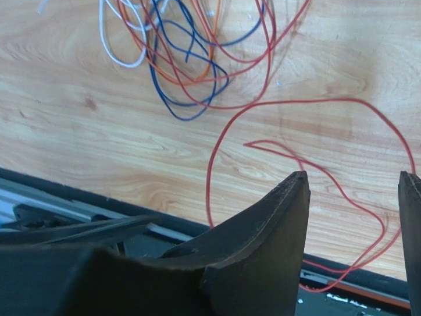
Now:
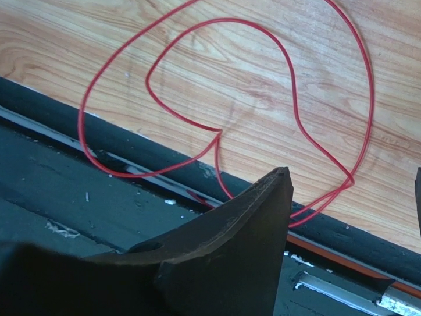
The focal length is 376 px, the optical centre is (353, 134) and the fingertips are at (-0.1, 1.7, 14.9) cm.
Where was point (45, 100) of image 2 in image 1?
[181, 220]
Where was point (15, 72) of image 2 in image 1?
[162, 206]
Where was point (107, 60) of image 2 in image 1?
[207, 189]
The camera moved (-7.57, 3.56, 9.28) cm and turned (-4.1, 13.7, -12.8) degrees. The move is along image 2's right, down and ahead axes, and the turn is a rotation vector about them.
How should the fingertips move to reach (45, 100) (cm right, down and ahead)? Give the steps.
Same point in image 1: (181, 220)
Lens distortion: small
Corrected for the turn = (181, 220) rotated by (4.1, -13.7, 12.8) degrees = (45, 147)
Shift in y = 147 - 100 = 47 px
Pixels from centre = 147 - 134 = 13 px
Depth = (focal length × move down - pixels from centre × move ahead) / shift = (376 × 3.56 - 13 × 9.28) / 47 = (1338.56 - 120.64) / 47 = 1217.92 / 47 = 25.9 cm
Right of the camera ≈ -21.5 cm
Down from the camera ≈ -2.4 cm
From the fingertips = (right, down, depth) - fingertips = (-21.5, -2.4, 25.9) - (-0.1, 1.7, 14.9) = (-21.4, -4.1, 11.0) cm
Between the fingers? no
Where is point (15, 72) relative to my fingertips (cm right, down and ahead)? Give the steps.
Same point in image 1: (162, 206)
Lens distortion: small
Corrected for the turn = (162, 206) rotated by (4.1, -13.7, 12.8) degrees = (22, 126)
Shift in y = 126 - 72 = 54 px
Pixels from centre = 126 - 134 = -8 px
Depth = (focal length × move down - pixels from centre × move ahead) / shift = (376 × 3.56 - (-8) × 9.28) / 54 = (1338.56 - (-74.24)) / 54 = 1412.8 / 54 = 26.2 cm
Right of the camera ≈ -23.8 cm
Down from the camera ≈ -4.4 cm
From the fingertips = (right, down, depth) - fingertips = (-23.8, -4.4, 26.2) - (-0.1, 1.7, 14.9) = (-23.7, -6.1, 11.3) cm
Between the fingers? no
